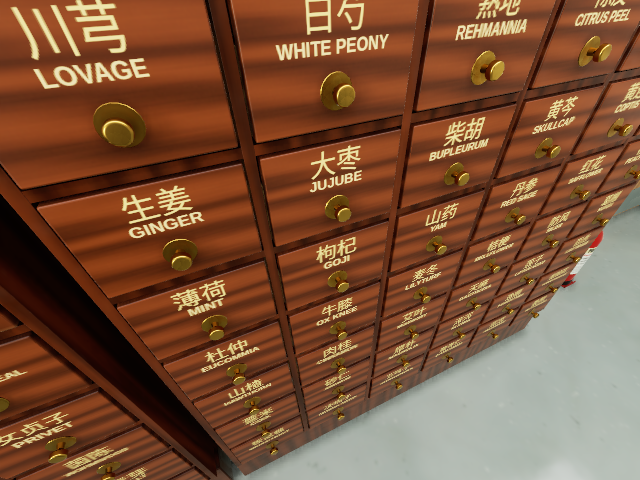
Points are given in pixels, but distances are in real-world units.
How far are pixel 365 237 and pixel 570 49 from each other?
0.454m

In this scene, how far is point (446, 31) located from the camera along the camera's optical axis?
37.0 centimetres

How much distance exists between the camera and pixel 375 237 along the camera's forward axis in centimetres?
55.0

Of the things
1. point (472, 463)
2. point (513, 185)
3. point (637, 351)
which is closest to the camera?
point (513, 185)

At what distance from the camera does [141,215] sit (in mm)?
348

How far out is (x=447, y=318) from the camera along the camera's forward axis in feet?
3.054

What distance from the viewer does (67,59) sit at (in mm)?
247

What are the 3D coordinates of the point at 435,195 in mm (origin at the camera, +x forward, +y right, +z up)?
(550, 220, 85)

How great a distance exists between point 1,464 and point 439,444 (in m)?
1.278

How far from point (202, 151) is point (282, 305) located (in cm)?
33.1

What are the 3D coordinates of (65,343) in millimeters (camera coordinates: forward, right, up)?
(415, -366, -149)

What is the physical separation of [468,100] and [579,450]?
143.8 cm

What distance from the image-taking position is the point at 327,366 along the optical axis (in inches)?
30.77

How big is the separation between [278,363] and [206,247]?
397mm

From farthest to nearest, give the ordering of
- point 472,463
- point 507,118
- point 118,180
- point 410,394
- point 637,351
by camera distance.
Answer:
point 637,351 → point 410,394 → point 472,463 → point 507,118 → point 118,180

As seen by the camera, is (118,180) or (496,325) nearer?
(118,180)

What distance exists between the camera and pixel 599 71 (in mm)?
535

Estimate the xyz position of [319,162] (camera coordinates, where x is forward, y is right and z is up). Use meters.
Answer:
(0.405, -0.001, 0.109)

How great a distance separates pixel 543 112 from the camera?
0.538 m

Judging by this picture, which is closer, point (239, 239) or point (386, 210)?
point (239, 239)

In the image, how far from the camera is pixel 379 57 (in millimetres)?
355

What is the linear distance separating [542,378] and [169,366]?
61.59 inches

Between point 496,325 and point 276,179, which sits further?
point 496,325
